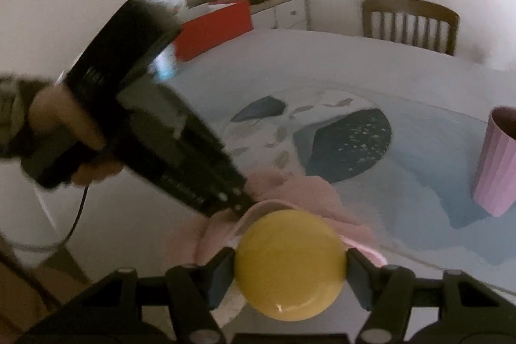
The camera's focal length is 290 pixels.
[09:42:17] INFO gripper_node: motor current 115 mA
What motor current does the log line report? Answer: The log line reports a motor current of 115 mA.
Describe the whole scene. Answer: A pale table has a soft pink item on it, with a round yellow object in front between black gripper parts and a ribbed pink cup to the right. On the left, a hand holds a bulky black device with a cable. A wooden chair back and a red object are visible at the far side.
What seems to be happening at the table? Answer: A gripper seems to be handling a round yellow object by a soft pink item, while a hand holds a black device nearby.
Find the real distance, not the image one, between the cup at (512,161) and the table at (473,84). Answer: 37.8 centimetres.
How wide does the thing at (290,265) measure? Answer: 5.0 centimetres.
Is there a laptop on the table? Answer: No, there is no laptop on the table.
